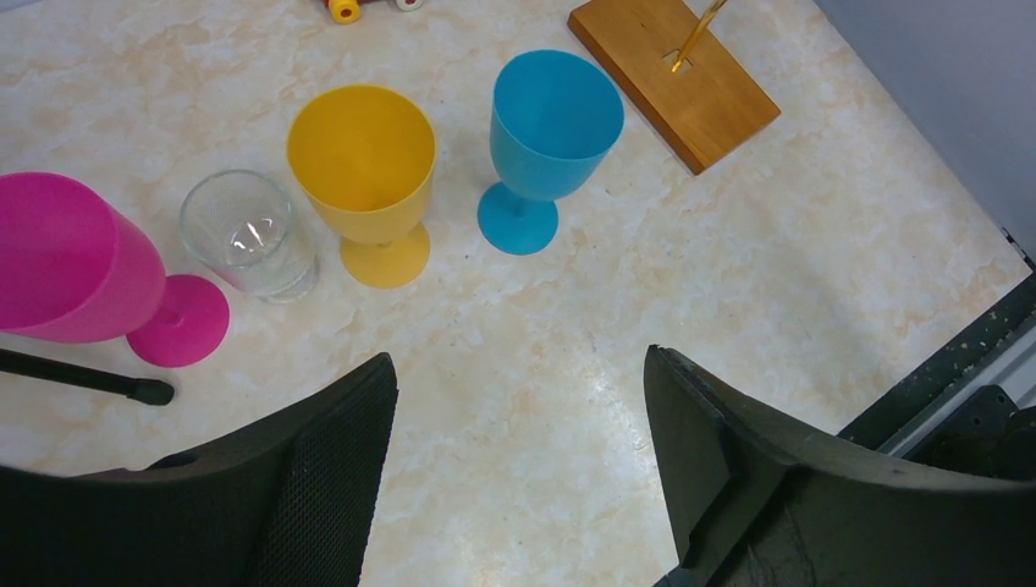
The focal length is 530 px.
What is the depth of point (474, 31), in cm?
53.4
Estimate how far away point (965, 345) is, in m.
0.535
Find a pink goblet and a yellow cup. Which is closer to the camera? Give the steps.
Pink goblet: pixel (66, 265), depth ≈ 30.4 cm
Yellow cup: pixel (361, 137), depth ≈ 34.2 cm
Depths: 30.4 < 34.2
Answer: pink goblet
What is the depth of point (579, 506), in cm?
42.5
